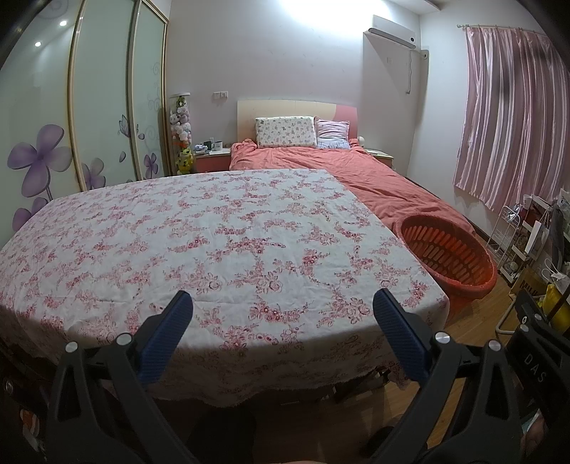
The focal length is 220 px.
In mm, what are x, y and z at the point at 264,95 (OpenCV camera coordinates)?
(-233, -1567, 2143)

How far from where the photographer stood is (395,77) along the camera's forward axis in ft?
7.196

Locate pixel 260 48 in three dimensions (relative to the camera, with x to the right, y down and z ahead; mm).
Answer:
(-279, -2082, 1817)

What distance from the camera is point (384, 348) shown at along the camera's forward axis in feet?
0.793

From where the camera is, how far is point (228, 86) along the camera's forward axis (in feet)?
6.573

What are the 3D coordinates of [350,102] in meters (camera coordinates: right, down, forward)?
(0.818, -1.646, 2.333)

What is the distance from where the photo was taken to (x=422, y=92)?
2274mm

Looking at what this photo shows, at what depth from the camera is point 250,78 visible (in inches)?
78.85

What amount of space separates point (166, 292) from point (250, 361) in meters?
0.137

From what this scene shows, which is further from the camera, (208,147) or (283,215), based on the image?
(208,147)

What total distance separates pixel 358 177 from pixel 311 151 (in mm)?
805

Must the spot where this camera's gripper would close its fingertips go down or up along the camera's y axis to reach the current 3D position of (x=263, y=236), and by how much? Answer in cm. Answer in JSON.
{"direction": "up", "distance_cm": 2.9}

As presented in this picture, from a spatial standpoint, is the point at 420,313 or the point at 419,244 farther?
the point at 419,244

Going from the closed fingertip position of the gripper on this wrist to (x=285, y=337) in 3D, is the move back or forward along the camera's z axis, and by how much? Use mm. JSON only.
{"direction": "forward", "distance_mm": 80}

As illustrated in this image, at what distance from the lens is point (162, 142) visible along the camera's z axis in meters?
2.036

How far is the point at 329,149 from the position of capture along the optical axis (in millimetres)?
2222

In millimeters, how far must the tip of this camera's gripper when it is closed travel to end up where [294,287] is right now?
145

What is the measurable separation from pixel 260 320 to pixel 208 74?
262.8cm

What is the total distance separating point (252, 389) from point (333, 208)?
37.2 cm

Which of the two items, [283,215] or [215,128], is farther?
[215,128]

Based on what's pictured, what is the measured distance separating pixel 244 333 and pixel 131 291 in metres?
0.169

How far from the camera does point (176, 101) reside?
6.132 feet

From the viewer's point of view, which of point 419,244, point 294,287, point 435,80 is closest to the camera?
point 294,287

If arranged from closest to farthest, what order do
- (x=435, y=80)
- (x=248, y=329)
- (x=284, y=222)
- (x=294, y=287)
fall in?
1. (x=248, y=329)
2. (x=294, y=287)
3. (x=284, y=222)
4. (x=435, y=80)

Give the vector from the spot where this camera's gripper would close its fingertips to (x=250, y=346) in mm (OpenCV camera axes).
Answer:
(-35, 80, 70)

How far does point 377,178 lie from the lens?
1.521 meters

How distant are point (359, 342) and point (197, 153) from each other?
2.307m
